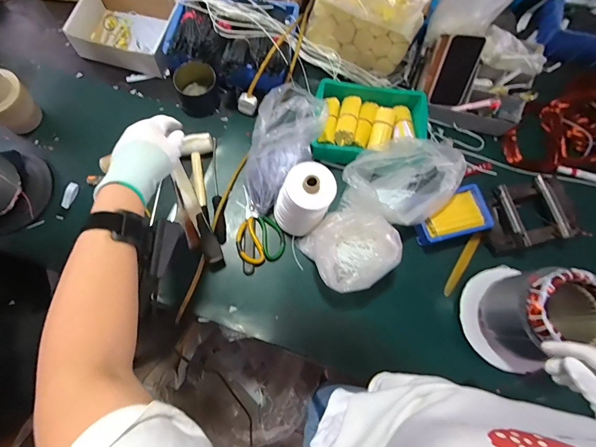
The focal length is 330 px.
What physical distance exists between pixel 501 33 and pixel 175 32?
0.742 meters

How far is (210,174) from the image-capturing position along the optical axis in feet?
2.522

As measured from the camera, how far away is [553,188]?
83.2 cm

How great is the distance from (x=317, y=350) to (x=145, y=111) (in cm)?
70.2

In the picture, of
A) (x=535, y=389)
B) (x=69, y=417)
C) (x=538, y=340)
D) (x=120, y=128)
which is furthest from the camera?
(x=120, y=128)

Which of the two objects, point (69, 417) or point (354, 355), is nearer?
point (69, 417)

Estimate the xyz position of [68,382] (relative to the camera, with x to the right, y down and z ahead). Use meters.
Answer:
(-0.179, 0.123, 0.240)

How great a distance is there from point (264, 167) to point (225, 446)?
76.0 centimetres

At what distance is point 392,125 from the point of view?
0.806 meters

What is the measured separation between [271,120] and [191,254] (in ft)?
1.061

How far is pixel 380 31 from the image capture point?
0.803 m

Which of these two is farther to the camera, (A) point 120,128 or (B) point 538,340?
(A) point 120,128

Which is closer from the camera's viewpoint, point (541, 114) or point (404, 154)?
point (404, 154)

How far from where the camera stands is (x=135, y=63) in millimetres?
823

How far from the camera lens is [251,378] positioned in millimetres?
1099

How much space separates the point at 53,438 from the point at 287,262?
53.6cm

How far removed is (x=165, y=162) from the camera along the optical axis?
400 mm

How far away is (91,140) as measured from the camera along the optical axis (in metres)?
0.776

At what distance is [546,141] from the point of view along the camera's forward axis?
902mm

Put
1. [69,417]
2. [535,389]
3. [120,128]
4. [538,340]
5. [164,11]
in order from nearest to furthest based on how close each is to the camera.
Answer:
[69,417], [538,340], [535,389], [120,128], [164,11]

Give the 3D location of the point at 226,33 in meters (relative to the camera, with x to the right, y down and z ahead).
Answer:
(-0.165, -0.428, 0.742)

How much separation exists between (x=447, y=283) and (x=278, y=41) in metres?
0.644

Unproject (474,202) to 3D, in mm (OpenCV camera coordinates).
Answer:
(382, -46, 792)
